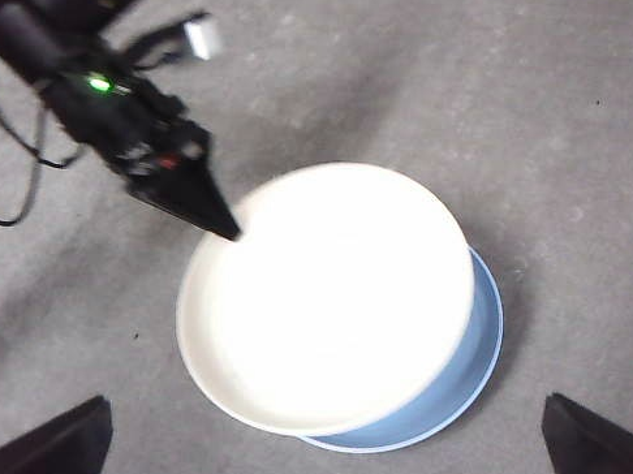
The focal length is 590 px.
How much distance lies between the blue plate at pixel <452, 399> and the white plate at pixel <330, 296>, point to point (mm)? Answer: 111 mm
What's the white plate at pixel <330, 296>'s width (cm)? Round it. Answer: 22 cm
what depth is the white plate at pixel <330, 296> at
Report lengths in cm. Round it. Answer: 39 cm
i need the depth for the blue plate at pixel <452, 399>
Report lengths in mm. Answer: 403 mm
